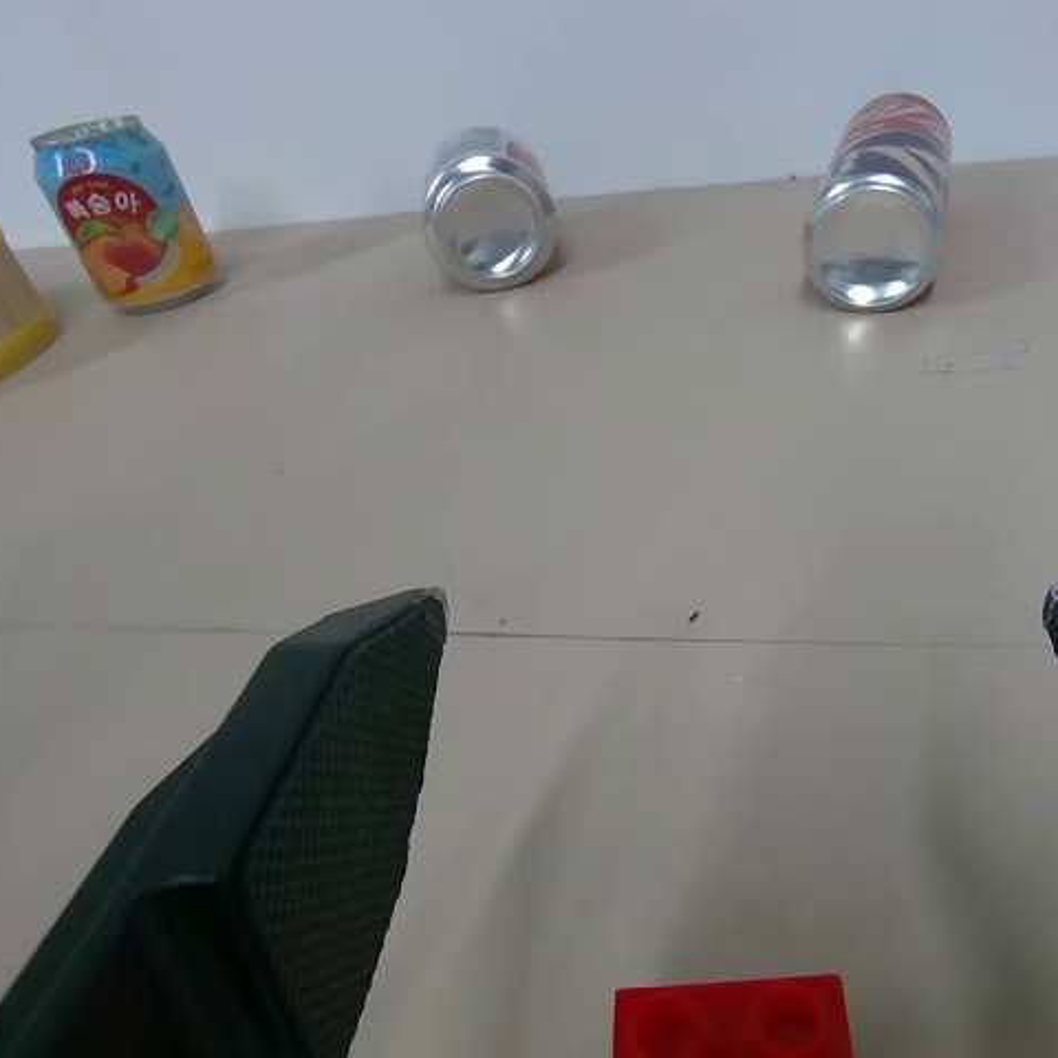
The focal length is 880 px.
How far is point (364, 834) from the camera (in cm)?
7.5
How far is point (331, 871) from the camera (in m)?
0.068
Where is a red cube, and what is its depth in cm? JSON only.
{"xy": [728, 1021], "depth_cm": 10.8}
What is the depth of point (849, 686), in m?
0.197
